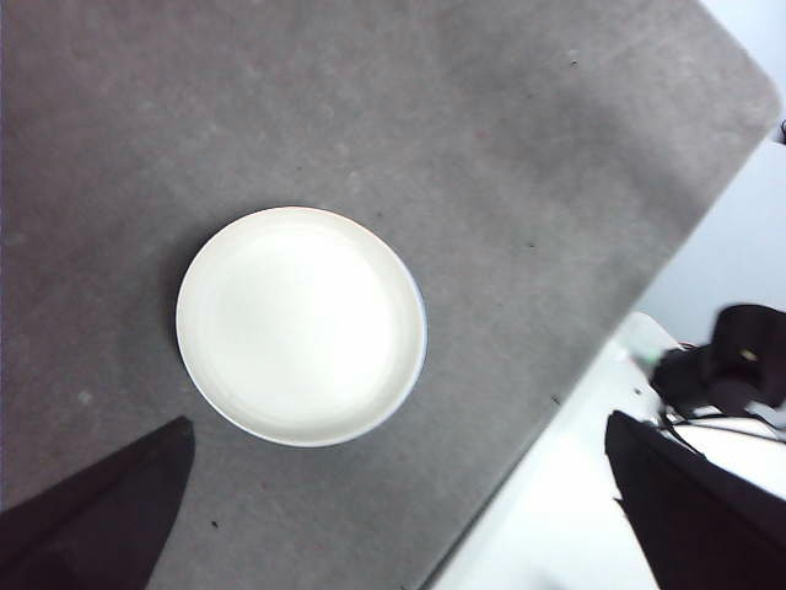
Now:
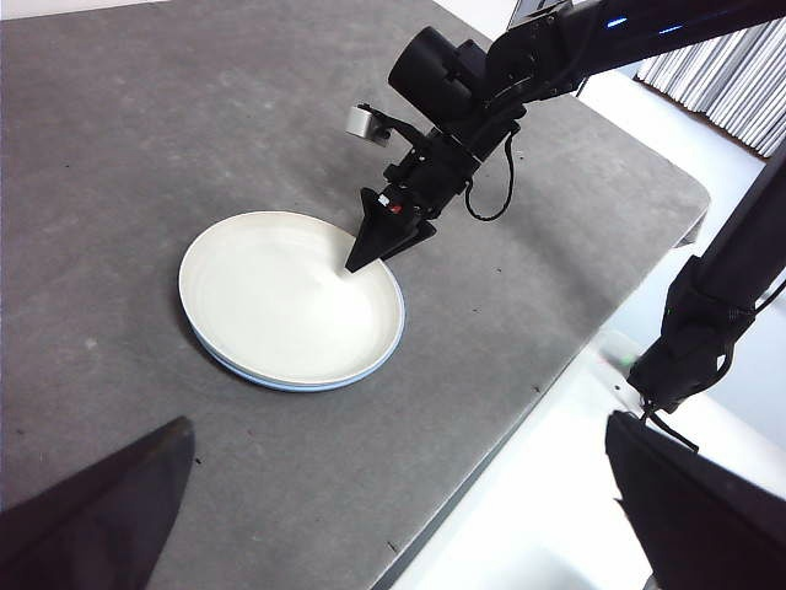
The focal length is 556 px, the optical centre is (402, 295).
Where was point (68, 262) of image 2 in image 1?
[40, 287]
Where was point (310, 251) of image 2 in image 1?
[318, 246]
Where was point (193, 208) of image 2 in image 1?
[177, 187]
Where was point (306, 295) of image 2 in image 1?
[316, 310]
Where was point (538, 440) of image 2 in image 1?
[551, 462]
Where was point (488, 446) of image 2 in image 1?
[501, 474]
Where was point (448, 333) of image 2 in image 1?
[469, 339]
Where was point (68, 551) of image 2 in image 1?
on the gripper
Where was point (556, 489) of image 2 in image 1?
[563, 515]
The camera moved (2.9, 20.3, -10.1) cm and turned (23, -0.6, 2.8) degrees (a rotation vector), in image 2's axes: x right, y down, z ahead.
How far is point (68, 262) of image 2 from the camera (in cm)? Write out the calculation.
In image 1: (40, 287)
Lens distortion: small
Corrected for the turn = (40, 287) rotated by (-23, 0.6, -2.8) degrees = (23, 541)
Parallax in y = 541 - 262 = 279 px
Pixels from centre = 541 - 295 = 246 px
Depth = (focal length * move down - pixels from centre * move ahead) / parallax = (556 * 20.3 - 246 * (-10.1)) / 279 = (11286.8 - (-2484.6)) / 279 = 13771.4 / 279 = 49.4 cm
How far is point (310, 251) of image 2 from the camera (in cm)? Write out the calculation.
In image 1: (318, 246)
Lens distortion: small
Corrected for the turn = (318, 246) rotated by (-23, 0.6, -2.8) degrees = (323, 479)
Parallax in y = 479 - 251 = 228 px
Pixels from centre = 479 - 295 = 184 px
Depth = (focal length * move down - pixels from centre * move ahead) / parallax = (556 * 20.3 - 184 * (-10.1)) / 228 = (11286.8 - (-1858.4)) / 228 = 13145.2 / 228 = 57.7 cm
